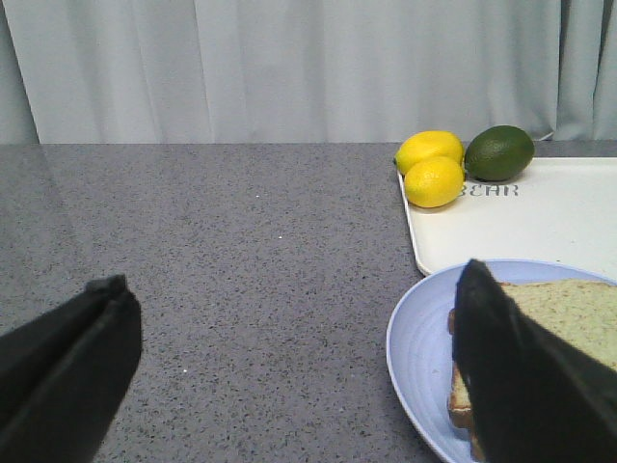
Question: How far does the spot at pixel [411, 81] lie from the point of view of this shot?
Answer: 0.701 meters

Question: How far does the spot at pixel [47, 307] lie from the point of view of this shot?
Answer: 0.427 meters

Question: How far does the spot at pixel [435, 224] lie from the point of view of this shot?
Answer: 0.522 meters

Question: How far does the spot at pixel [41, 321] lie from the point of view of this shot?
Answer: 0.077 meters

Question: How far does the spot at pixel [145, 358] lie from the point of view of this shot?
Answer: 0.369 meters

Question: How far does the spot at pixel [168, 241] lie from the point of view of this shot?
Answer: 0.515 meters

